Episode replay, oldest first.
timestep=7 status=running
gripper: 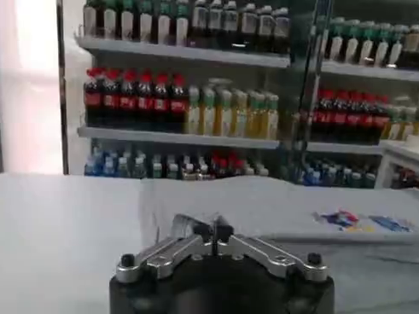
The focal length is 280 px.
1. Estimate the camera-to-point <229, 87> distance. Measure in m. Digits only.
1.55
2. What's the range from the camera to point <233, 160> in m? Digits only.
1.35
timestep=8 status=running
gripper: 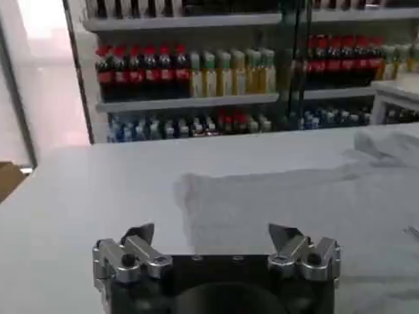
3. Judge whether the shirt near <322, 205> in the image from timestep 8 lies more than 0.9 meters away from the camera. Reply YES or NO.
NO
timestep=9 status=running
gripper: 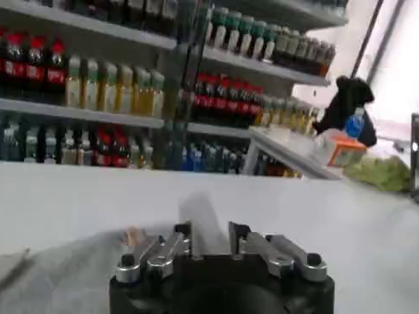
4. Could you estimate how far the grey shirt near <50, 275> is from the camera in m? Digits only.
0.27
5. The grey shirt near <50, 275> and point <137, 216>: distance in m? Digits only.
0.15
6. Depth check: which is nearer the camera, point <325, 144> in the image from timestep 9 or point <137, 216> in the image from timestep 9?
point <137, 216> in the image from timestep 9
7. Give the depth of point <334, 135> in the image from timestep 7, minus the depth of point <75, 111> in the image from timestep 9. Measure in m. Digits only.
0.26
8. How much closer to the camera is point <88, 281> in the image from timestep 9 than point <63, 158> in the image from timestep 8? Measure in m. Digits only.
0.29
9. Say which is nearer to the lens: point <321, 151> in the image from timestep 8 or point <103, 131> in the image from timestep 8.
point <321, 151> in the image from timestep 8
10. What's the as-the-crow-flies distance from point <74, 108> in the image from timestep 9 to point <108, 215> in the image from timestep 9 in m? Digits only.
0.89
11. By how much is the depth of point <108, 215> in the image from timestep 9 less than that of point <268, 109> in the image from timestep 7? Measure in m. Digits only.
0.90
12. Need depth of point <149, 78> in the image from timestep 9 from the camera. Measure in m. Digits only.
1.26
